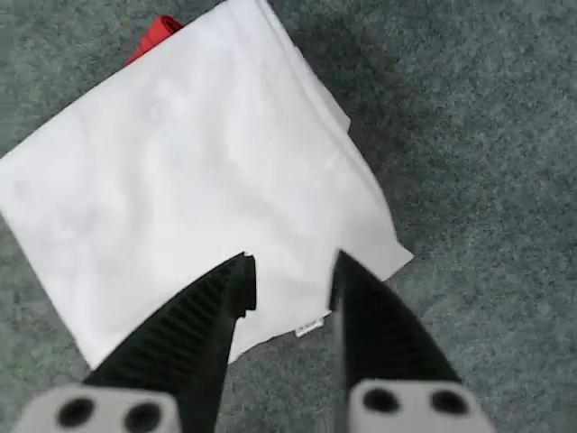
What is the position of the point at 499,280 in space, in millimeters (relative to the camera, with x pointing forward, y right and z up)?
(249, 131, -42)

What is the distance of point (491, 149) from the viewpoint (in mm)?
238

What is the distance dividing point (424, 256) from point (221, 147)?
0.14 metres

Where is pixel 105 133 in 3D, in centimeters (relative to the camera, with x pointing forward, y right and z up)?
(18.9, -8.2, 3.6)

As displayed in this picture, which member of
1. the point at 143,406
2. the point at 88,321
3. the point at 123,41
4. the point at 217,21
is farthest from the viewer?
the point at 123,41

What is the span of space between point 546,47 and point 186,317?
24.3cm

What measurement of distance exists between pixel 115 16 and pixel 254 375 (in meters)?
0.23

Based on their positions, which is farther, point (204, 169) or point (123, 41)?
point (123, 41)

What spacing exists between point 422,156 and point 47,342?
0.26 meters

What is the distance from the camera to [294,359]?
10.21 inches

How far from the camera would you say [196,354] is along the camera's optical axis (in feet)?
0.30

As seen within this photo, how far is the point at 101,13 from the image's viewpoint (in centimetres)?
23.0

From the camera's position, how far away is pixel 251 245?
193 mm

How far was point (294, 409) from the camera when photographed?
0.867ft

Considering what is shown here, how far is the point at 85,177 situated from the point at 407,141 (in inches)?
6.78

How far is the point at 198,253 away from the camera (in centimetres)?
19.5

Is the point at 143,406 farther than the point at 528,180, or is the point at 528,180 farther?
the point at 528,180

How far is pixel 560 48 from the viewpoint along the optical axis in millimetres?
229

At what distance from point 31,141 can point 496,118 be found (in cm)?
24.6

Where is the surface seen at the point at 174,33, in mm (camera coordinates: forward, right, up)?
(195, -52, 84)

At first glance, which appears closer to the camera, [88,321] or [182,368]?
[182,368]

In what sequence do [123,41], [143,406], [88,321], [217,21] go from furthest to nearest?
[123,41] > [88,321] > [217,21] > [143,406]

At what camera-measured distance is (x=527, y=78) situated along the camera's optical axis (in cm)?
23.1
